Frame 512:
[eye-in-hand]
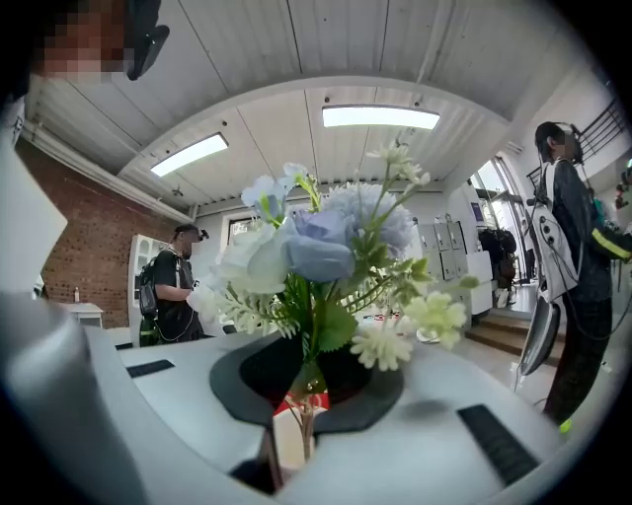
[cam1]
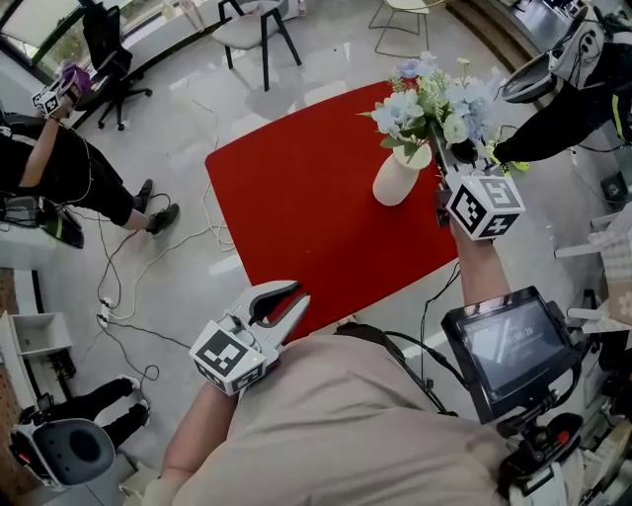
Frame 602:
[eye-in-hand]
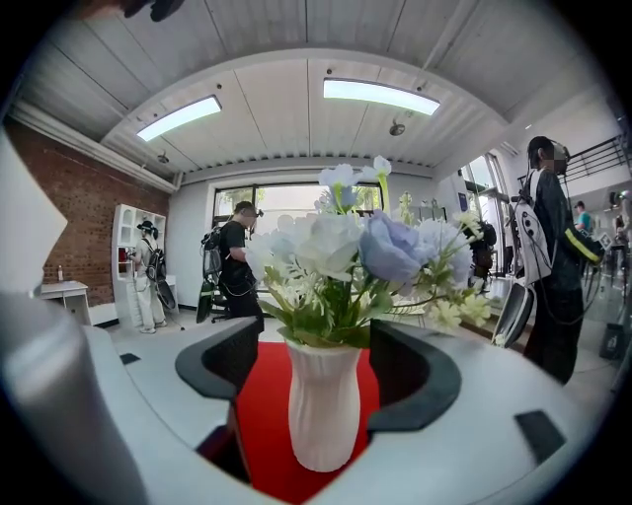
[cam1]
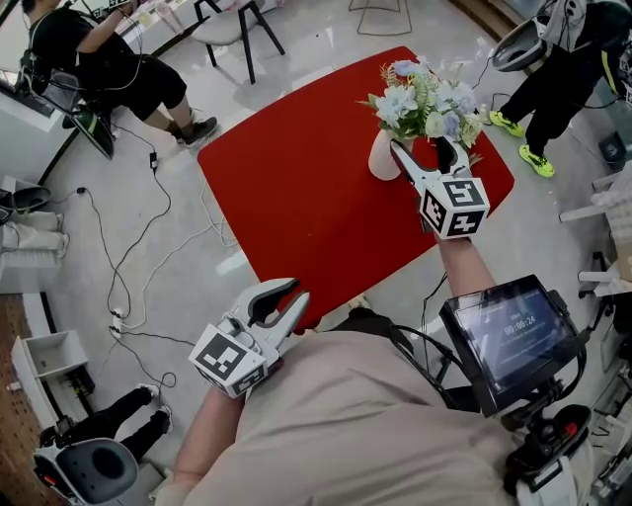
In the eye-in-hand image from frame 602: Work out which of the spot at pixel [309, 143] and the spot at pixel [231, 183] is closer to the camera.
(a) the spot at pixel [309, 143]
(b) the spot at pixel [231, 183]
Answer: (a) the spot at pixel [309, 143]
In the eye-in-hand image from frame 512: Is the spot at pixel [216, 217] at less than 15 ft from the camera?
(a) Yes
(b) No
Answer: (a) Yes
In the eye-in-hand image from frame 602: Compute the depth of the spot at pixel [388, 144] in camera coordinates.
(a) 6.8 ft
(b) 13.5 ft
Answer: (a) 6.8 ft
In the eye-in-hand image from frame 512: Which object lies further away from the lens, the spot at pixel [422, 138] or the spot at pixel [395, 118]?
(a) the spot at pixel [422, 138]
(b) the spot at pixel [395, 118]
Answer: (a) the spot at pixel [422, 138]
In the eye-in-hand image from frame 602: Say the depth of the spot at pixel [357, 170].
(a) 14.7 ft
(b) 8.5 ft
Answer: (b) 8.5 ft
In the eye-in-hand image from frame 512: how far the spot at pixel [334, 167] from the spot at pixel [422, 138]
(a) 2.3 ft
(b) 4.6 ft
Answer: (b) 4.6 ft
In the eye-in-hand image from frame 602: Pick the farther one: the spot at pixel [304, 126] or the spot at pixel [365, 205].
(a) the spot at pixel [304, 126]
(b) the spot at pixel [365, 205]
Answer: (b) the spot at pixel [365, 205]
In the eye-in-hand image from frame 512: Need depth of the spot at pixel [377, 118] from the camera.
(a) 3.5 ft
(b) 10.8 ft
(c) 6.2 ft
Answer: (a) 3.5 ft
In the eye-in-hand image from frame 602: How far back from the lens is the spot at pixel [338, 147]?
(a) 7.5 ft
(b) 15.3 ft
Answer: (a) 7.5 ft
